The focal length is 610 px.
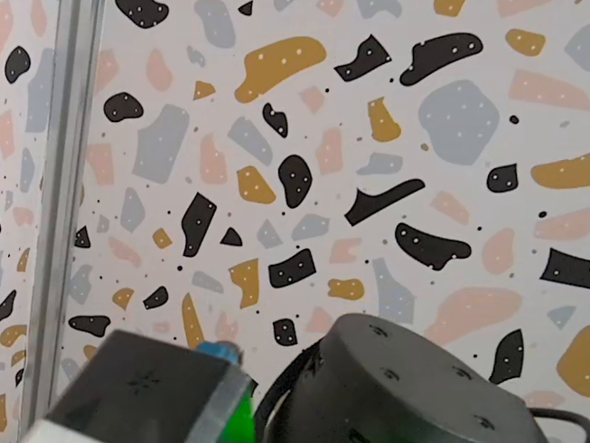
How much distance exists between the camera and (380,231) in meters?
0.582

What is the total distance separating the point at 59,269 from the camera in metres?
0.612

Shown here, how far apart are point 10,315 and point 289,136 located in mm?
322

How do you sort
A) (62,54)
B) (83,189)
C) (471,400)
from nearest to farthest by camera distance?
(471,400) < (62,54) < (83,189)

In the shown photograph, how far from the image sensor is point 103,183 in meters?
0.597

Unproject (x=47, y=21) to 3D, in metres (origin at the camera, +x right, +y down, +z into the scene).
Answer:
(-0.227, -0.177, 0.564)

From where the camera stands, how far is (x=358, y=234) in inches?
23.01

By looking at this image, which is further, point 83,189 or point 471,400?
point 83,189

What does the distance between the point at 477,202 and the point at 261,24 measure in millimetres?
218

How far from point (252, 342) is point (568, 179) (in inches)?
10.61

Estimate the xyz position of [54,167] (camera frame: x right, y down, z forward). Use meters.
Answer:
(-0.234, -0.055, 0.588)

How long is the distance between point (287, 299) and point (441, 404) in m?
0.437

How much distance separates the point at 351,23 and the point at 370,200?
13.1cm

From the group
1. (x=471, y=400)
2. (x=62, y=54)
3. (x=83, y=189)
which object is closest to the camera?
(x=471, y=400)

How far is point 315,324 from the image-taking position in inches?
23.77

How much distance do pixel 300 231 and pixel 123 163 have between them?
0.581ft

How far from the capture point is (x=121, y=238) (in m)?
0.606

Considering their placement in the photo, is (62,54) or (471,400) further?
(62,54)

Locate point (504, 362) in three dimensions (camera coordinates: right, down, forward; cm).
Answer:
(16.6, 11.7, 59.2)

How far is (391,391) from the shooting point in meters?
0.162

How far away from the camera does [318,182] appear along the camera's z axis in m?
0.579

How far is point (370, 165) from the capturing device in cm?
57.3
